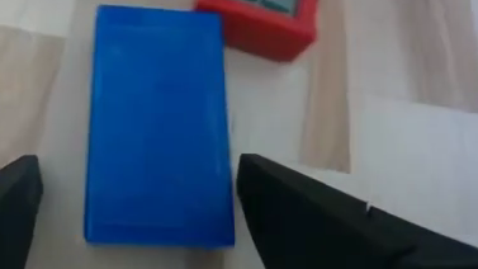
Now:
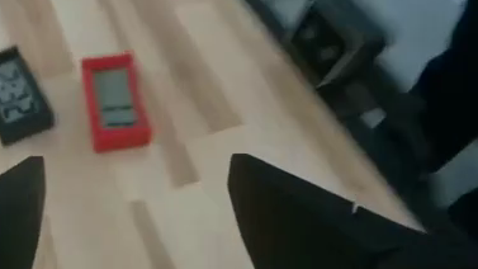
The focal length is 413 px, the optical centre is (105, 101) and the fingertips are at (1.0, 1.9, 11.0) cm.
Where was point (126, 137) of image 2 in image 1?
[259, 24]
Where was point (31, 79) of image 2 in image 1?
out of view
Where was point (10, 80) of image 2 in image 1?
out of view
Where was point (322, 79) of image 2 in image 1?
out of view
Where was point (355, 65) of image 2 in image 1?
out of view
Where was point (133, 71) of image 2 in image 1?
out of view
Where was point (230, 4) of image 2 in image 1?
out of view
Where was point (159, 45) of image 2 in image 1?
out of view
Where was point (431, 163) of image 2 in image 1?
out of view
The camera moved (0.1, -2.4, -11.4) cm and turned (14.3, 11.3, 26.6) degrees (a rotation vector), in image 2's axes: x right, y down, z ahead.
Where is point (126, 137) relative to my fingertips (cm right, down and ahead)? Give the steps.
Match in image 1: (259, 24)
Lens distortion: small
Corrected for the turn = (259, 24) rotated by (-14.3, -11.3, -26.6) degrees = (147, 88)
Parallax in y = 88 − 137 = -49 px
Pixels from centre = 88 − 101 = -13 px
Depth = (focal length × move down − pixels from centre × move ahead) ÷ parallax = (413 × (-2.4) − (-13) × (-11.4)) ÷ (-49) = (-991.2 − 148.2) ÷ (-49) = -1139.4 ÷ (-49) = 23.3 cm
Right of the camera = (x − centre x) × depth ÷ focal length = (126 − 105) × 23.3 ÷ 413 = 1.2 cm
Down from the camera = (y − centre y) × depth ÷ focal length = (137 − 101) × 23.3 ÷ 413 = 2.0 cm
From the fingertips = (right, down, depth) − fingertips = (1.2, 2.0, 23.3) − (1.0, 1.9, 11.0) = (0.2, 0.1, 12.3) cm
Between the fingers? no
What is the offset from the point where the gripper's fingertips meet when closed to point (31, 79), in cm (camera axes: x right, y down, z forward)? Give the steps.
Match in image 1: out of view, so can't triangulate
Estimated depth ≈ 26.5 cm
Right of the camera = (x − centre x) × depth ÷ focal length = (31 − 105) × 26.5 ÷ 413 = -4.7 cm
Down from the camera = (y − centre y) × depth ÷ focal length = (79 − 101) × 26.5 ÷ 413 = -1.4 cm
From the fingertips = (right, down, depth) − fingertips = (-4.7, -1.4, 26.5) − (1.0, 1.9, 11.0) = (-5.7, -3.3, 15.5) cm
Between the fingers? no
